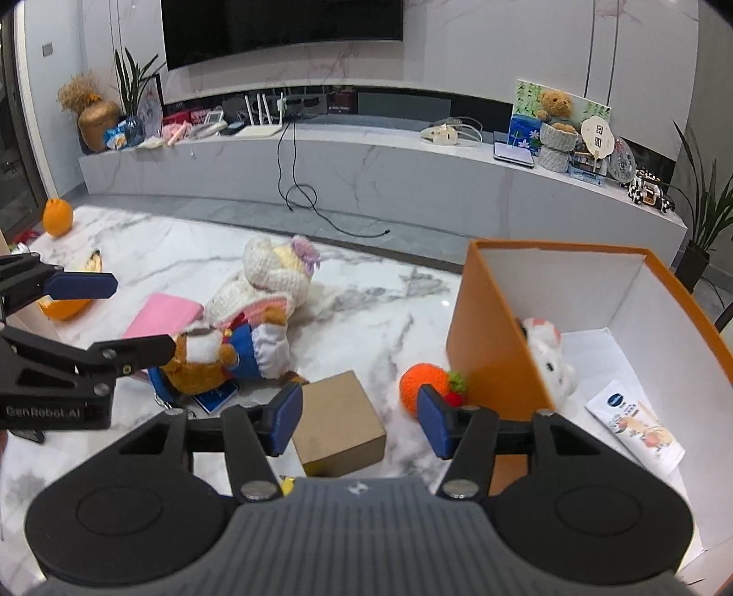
Input: Could you estimate how far the small cardboard box seen at 339,422 is from the camera? Answer in inches. Digits only.
Output: 8.5
Input: Compute the depth of the white plush toy seen at 550,362 in camera coordinates. Answer in inches. Digits only.
Output: 8.5
Input: Of the long white TV console seen at 367,170 and the spot at 588,451, which one is farther from the camera?
Output: long white TV console seen at 367,170
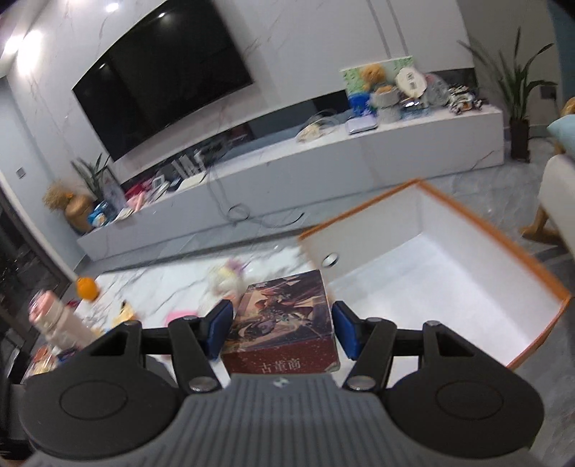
Input: Could you estimate how far the dark red box seen at 283,324 is from the camera? Answer in inches. Digits only.
Output: 4.6
Input: Compute the depth of the spot at 321,322 in camera coordinates. Answer in inches. Digits only.
Output: 4.4
Input: Of the spot at 294,331 and the spot at 439,254, which one is farther from the camera?
Output: spot at 439,254
